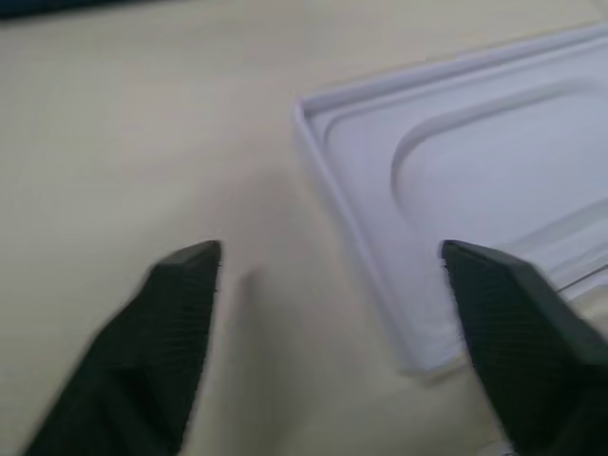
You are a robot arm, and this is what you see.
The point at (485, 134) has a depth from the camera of 14.6 centimetres.
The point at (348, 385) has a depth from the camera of 10.3 centimetres.
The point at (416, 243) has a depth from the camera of 12.0 centimetres.
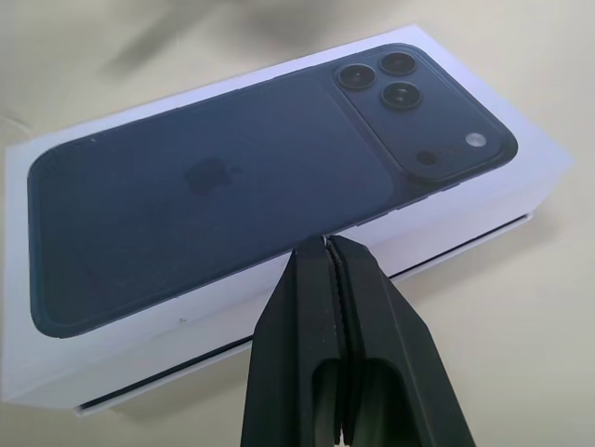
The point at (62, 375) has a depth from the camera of 8.6 centimetres.
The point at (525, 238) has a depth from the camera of 13.5 centimetres.
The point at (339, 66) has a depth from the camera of 14.0 centimetres.
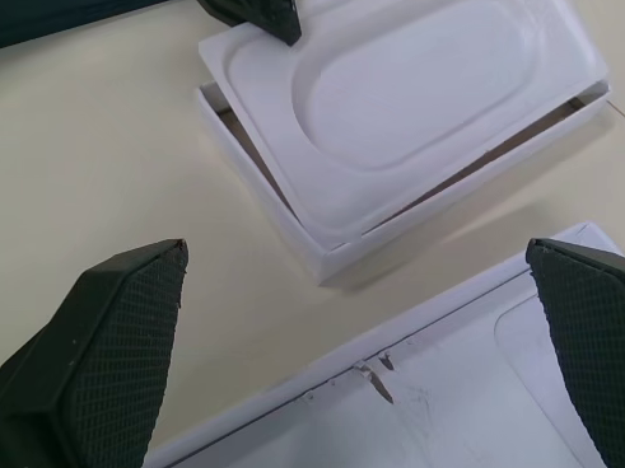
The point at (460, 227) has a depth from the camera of 18.8 centimetres.
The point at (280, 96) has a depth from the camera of 18.5 centimetres.
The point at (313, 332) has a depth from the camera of 16.3 centimetres.
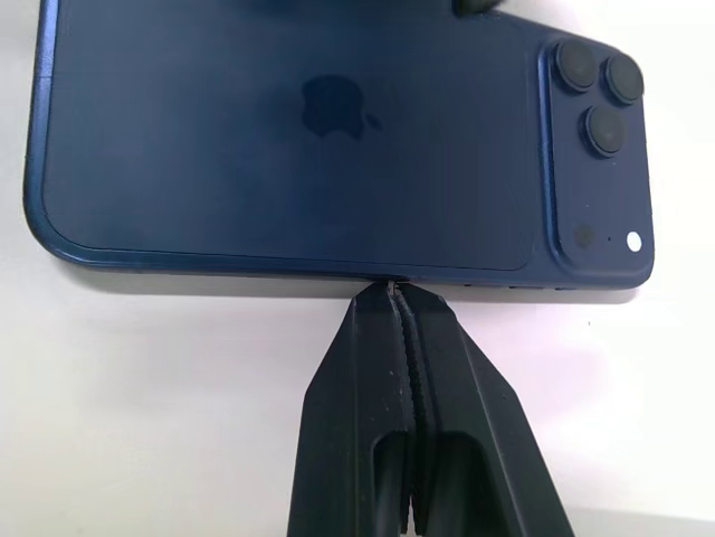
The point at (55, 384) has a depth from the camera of 8.0 centimetres.
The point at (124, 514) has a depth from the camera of 7.9 centimetres.
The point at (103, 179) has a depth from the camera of 8.0 centimetres.
